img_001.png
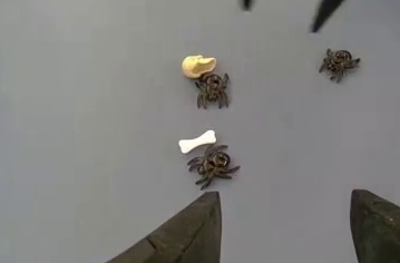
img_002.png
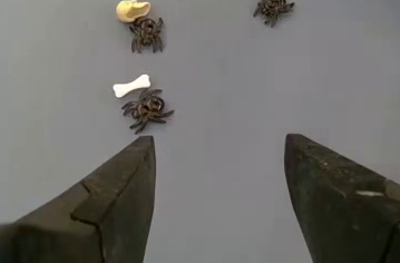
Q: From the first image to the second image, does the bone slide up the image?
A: yes
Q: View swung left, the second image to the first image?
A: yes
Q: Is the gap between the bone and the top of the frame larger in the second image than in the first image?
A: no
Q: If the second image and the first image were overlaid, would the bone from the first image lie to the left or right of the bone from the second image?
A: right
